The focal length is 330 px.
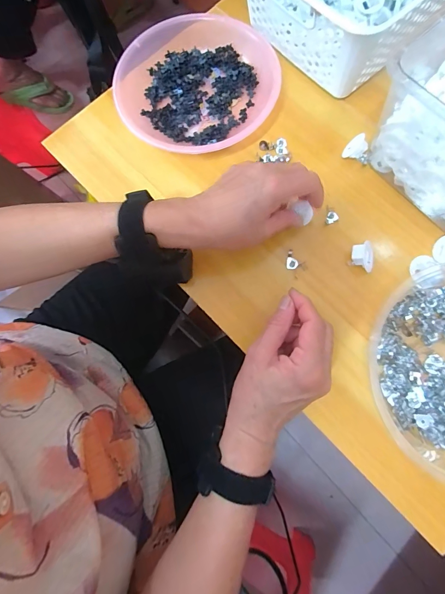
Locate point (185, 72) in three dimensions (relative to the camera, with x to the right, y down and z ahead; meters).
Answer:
(-0.045, -0.288, 0.386)

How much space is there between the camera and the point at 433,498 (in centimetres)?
32.4

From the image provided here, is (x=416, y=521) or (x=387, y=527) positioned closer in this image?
(x=416, y=521)

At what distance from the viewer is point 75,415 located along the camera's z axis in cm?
31.2

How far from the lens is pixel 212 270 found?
366mm

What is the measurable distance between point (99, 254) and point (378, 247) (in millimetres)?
287

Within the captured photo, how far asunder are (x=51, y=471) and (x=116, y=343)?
0.268m

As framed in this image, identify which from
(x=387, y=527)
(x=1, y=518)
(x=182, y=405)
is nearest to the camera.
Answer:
(x=1, y=518)

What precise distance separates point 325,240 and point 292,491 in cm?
66.8

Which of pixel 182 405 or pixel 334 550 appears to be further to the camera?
pixel 334 550

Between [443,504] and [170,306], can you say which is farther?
[170,306]

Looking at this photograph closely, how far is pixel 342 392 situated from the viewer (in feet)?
1.132

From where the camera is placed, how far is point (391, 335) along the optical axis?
0.329 meters

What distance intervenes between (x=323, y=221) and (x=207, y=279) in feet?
0.474

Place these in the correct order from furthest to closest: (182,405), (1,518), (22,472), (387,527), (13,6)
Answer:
(387,527)
(13,6)
(182,405)
(22,472)
(1,518)

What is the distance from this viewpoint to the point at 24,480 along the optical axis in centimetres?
28.2

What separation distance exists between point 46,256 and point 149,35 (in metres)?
0.302

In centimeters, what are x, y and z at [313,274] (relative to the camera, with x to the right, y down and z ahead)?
(10.0, -2.9, 35.0)

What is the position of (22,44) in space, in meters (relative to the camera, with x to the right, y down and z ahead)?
(-0.432, -0.557, 0.683)

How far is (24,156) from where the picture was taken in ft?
2.735

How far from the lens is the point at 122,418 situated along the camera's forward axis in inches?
14.88

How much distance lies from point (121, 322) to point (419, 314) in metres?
0.408

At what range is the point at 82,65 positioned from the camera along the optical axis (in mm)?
970
